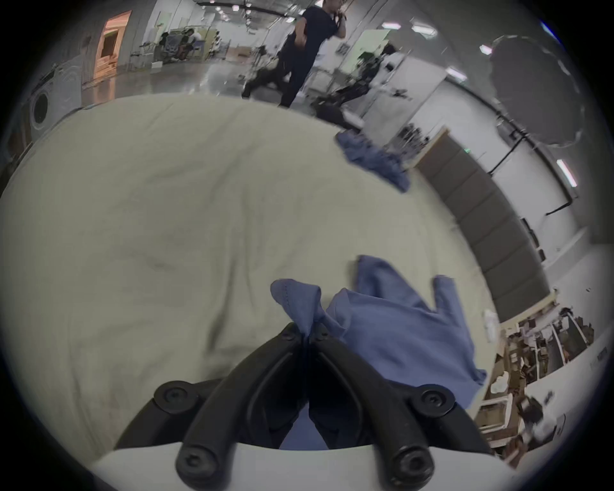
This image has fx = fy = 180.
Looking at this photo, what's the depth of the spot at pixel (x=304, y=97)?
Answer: 244.2 cm
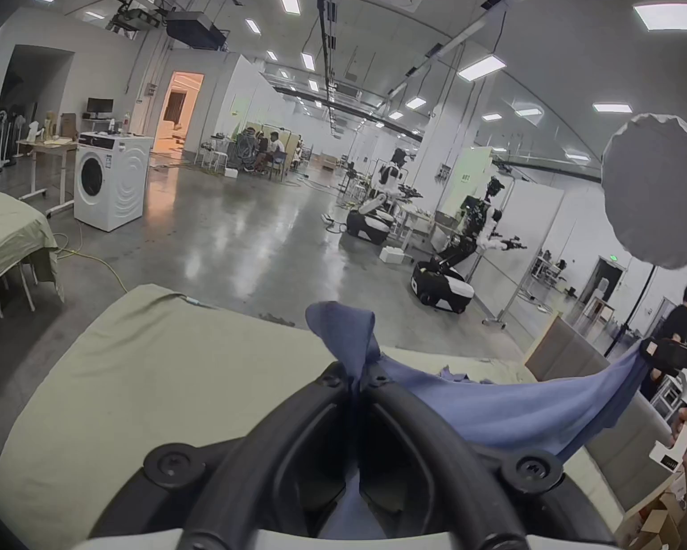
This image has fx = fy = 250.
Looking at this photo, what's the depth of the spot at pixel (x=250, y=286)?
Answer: 192.3 cm
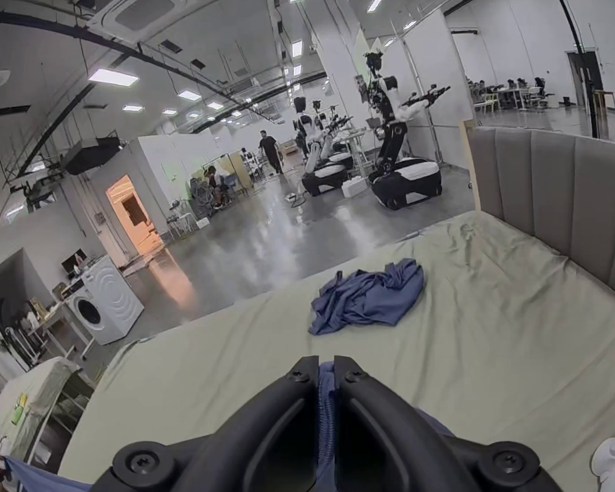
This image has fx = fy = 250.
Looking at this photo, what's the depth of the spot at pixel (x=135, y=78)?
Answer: 330.3 cm
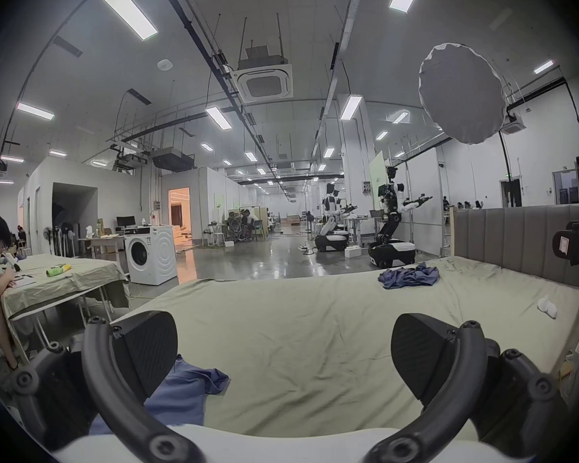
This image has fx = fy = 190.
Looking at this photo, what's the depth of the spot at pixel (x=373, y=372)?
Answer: 34.0 cm
